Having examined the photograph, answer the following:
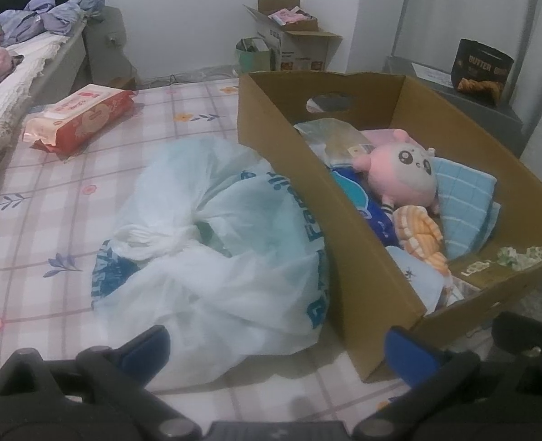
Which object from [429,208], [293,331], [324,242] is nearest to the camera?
[293,331]

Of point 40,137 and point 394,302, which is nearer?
point 394,302

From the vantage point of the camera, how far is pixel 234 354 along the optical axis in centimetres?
21.7

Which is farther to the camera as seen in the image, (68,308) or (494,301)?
(68,308)

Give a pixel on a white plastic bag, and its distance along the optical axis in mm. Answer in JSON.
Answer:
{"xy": [220, 249], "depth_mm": 234}

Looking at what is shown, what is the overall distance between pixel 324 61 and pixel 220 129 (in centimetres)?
147.1

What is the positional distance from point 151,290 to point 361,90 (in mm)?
420

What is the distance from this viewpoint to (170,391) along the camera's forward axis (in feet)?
0.785

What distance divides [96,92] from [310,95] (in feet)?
1.252

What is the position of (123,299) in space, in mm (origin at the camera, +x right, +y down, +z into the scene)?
(-112, 59, 236)

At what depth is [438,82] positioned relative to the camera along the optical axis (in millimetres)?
1068

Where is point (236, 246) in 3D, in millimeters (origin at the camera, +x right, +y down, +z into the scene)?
(-23, 17, 225)

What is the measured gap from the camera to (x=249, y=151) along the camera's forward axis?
1.014 ft

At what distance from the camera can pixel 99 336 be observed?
26.7cm

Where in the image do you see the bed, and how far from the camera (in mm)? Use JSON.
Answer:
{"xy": [47, 194], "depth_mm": 399}

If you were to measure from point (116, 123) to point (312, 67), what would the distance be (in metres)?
1.493

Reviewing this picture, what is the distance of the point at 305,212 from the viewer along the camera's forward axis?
0.819ft

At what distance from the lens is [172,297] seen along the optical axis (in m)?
0.220

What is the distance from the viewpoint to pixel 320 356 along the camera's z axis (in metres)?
0.269

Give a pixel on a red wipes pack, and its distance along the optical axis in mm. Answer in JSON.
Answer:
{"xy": [79, 117], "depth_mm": 466}
